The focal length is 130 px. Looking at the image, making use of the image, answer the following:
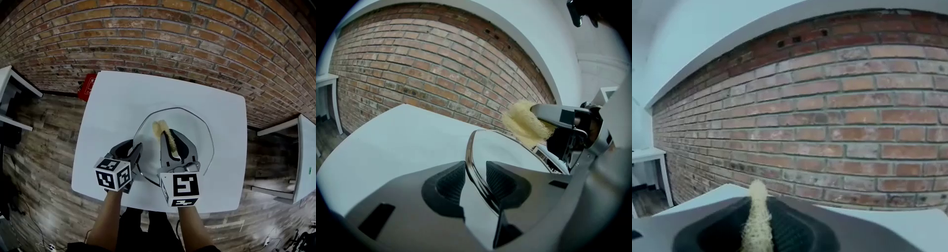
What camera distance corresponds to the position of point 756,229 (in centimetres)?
8.2

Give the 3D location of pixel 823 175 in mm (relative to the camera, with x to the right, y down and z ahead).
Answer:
(129, 185, 465)

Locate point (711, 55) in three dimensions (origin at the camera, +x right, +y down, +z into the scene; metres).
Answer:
(-0.416, -0.410, 0.573)

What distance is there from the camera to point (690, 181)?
792 millimetres

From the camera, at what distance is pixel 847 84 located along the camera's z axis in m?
0.44

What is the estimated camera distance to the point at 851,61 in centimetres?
43.6

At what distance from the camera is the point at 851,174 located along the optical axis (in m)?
0.43

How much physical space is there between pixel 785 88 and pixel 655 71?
63.09 inches

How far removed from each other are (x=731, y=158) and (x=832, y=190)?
0.51 metres

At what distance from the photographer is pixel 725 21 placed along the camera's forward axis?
466mm

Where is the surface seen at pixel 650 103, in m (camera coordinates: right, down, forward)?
(-1.782, -0.349, 1.031)

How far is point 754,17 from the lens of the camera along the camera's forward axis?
0.41 meters

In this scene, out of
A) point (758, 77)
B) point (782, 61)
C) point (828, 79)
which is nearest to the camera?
point (828, 79)

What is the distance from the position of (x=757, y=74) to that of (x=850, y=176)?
0.58 metres

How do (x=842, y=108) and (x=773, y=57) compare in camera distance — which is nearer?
(x=842, y=108)

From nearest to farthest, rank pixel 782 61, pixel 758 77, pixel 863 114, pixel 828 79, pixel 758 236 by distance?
pixel 758 236
pixel 863 114
pixel 828 79
pixel 782 61
pixel 758 77

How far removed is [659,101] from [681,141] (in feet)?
3.11

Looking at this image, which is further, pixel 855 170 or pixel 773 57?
pixel 773 57

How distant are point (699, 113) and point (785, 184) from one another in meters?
0.72

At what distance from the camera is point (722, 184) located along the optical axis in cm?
64.7

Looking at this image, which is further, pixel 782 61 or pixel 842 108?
pixel 782 61

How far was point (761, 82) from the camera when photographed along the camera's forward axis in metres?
0.56

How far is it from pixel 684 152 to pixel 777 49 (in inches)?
41.61
